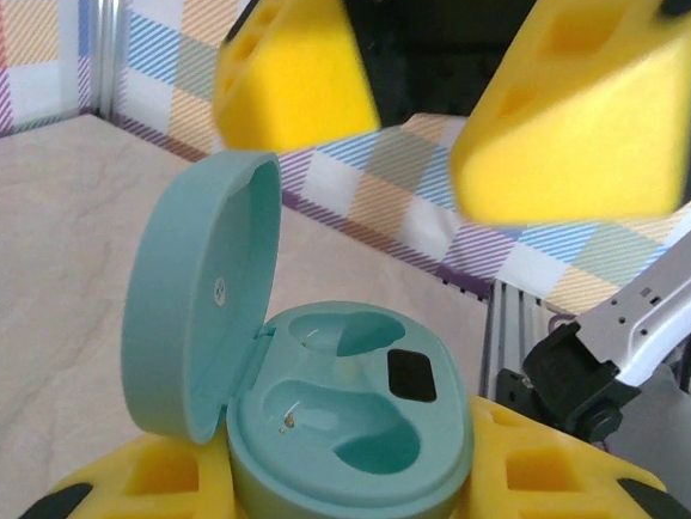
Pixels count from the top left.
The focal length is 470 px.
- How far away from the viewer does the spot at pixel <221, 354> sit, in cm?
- 8.3 cm.
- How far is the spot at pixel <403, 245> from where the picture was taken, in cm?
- 78.8 cm.
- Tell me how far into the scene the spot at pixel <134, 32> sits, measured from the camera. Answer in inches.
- 29.7 in.
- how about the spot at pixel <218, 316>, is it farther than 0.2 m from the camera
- No.
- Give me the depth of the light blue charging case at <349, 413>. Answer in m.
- 0.077 m.
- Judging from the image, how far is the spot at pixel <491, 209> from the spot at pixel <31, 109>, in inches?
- 32.4 in.
